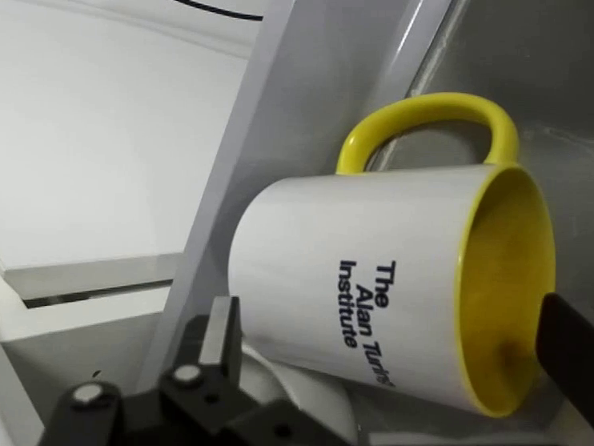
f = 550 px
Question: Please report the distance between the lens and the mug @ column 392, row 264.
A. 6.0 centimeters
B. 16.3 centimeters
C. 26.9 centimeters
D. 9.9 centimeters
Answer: B. 16.3 centimeters

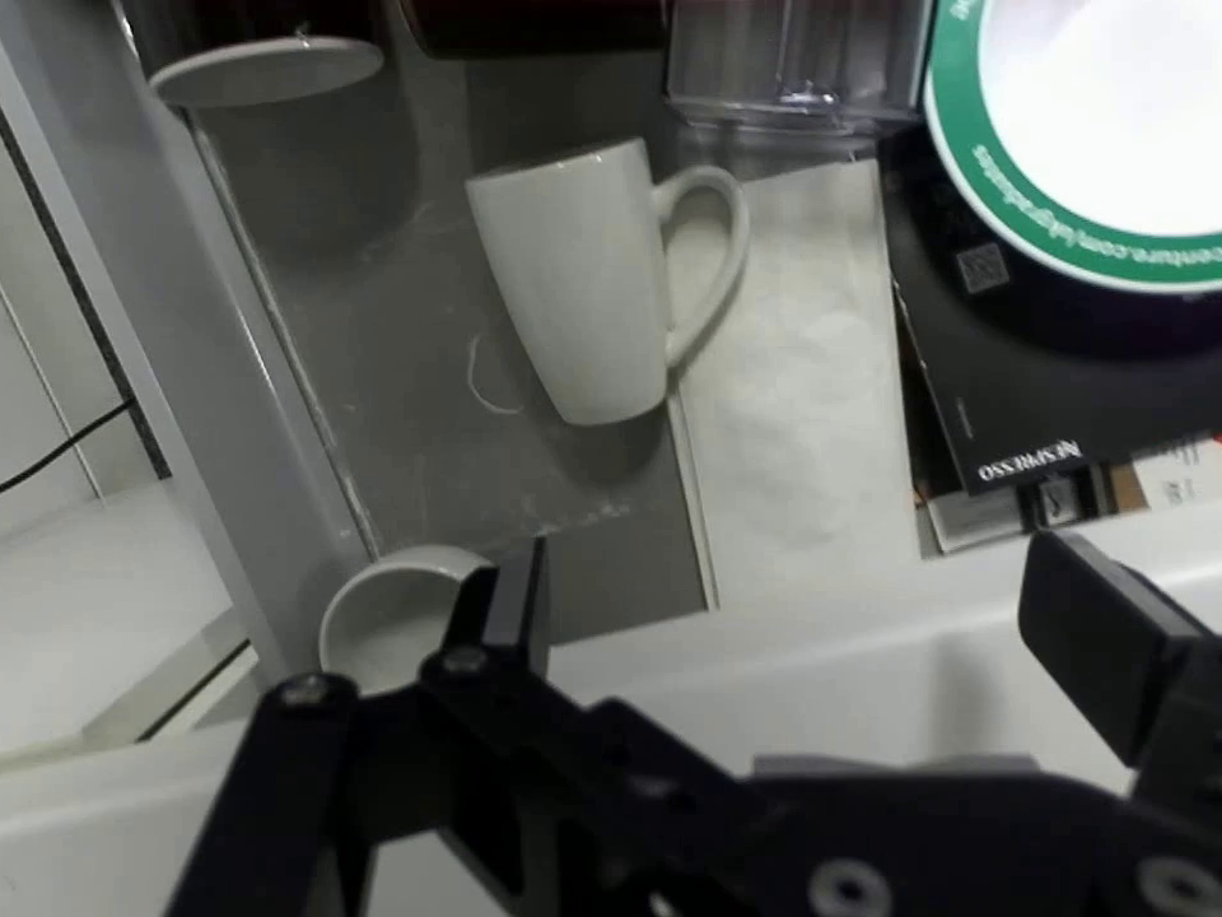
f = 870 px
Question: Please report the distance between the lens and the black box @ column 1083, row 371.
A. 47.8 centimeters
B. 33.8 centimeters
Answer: B. 33.8 centimeters

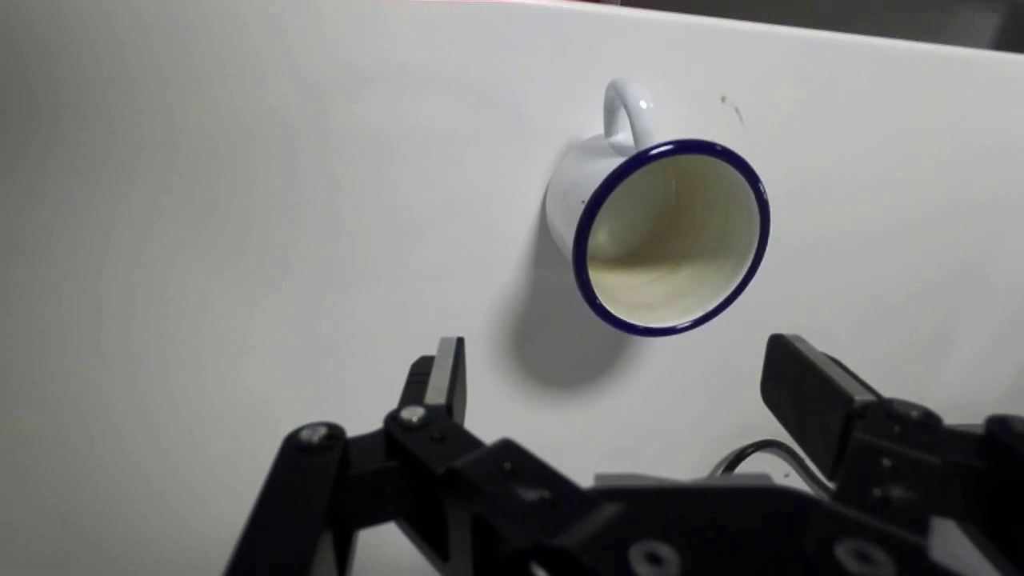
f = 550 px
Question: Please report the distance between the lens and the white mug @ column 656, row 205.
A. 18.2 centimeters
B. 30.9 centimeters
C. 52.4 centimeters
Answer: B. 30.9 centimeters

